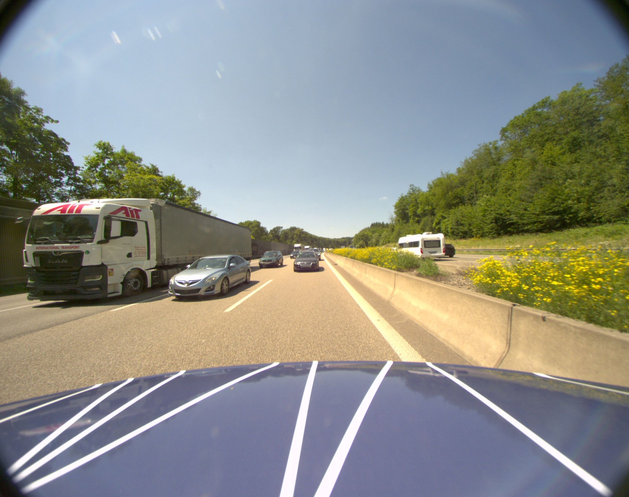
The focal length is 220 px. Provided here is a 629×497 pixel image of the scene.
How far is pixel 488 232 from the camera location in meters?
36.8

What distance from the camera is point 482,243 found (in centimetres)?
3507

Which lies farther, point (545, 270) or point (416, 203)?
point (416, 203)

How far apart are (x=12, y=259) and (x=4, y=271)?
66 centimetres

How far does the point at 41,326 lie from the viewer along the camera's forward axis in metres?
5.54

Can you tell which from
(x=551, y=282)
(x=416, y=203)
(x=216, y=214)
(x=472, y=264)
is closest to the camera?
(x=551, y=282)

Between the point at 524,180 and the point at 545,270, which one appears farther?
the point at 524,180

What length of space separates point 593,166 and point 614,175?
5.37 m

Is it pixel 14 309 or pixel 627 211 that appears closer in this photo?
pixel 14 309

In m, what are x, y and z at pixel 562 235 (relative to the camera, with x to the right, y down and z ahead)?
(27.54, -1.79, 24.68)

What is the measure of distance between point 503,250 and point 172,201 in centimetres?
4195

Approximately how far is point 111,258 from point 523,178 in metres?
50.9

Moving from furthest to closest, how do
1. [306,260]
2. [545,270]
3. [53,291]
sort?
[306,260], [53,291], [545,270]

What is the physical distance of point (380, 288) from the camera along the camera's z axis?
7.03 m

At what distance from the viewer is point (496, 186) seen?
49.2 meters

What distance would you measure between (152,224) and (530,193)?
42026 millimetres

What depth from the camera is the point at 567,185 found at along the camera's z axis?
25.4 meters

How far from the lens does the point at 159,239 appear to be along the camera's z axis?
32.3 feet

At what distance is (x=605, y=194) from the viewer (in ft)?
76.6

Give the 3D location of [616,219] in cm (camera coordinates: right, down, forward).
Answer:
(3042, -320, 2230)

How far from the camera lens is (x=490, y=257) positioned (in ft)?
78.8

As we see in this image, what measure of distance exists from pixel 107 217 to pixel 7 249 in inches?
373

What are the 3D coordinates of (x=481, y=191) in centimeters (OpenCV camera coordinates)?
(3603, -1285, 4815)
